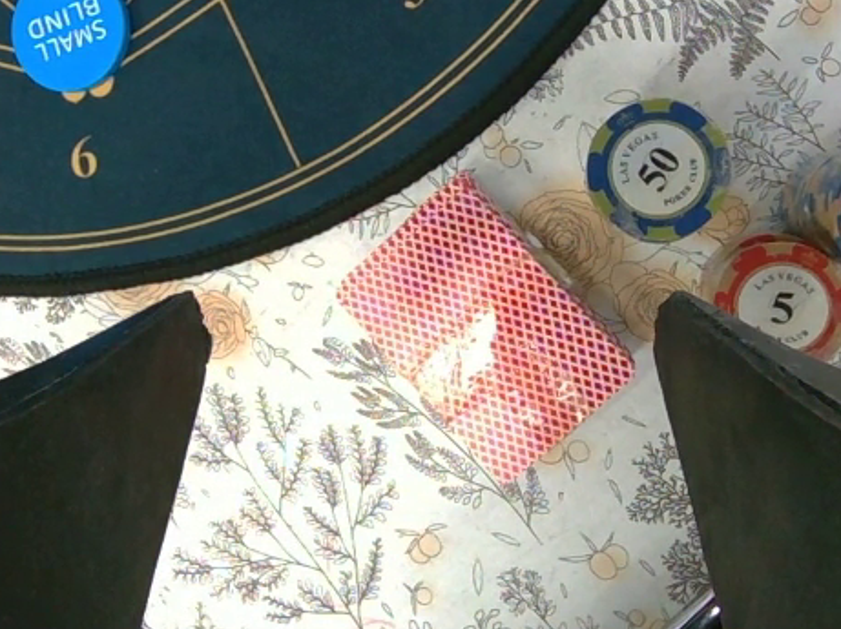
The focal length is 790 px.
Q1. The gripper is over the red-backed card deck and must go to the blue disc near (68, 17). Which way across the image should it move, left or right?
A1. Left.

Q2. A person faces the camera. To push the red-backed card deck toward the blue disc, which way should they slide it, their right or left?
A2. Right.

